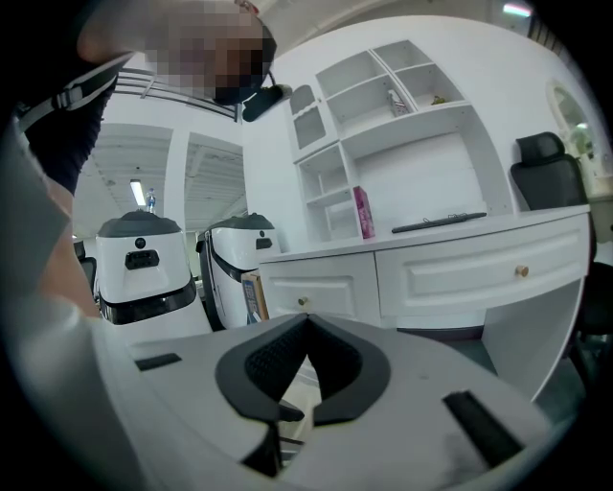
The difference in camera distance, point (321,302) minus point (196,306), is -303 millimetres.
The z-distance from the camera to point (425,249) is 222 millimetres.
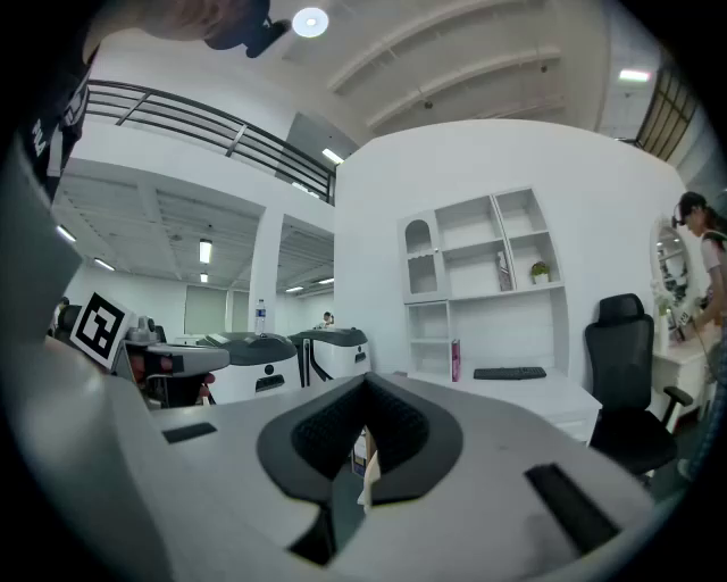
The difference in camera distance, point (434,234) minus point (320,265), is -3492 millimetres.
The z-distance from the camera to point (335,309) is 2179 millimetres.
